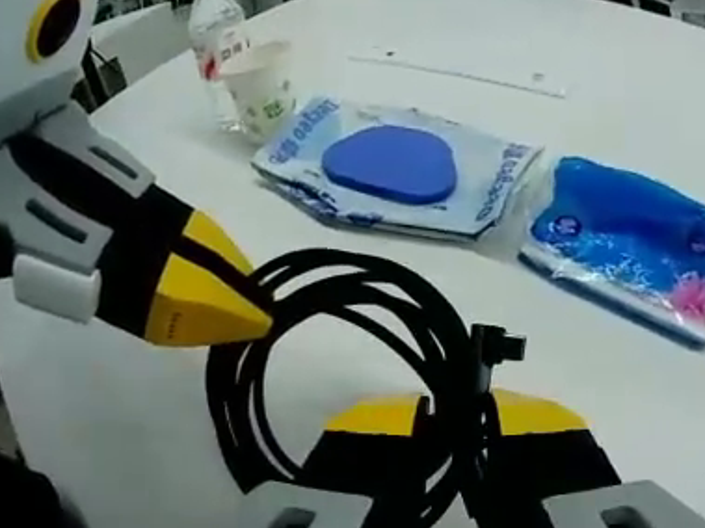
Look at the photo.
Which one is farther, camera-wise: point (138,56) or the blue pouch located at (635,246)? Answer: point (138,56)
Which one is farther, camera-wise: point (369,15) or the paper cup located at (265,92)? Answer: point (369,15)
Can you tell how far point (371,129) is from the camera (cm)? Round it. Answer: 33 cm
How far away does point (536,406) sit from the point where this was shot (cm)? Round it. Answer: 10 cm
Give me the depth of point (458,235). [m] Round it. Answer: 0.25 m
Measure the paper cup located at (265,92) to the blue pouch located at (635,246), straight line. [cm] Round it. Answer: 32 cm
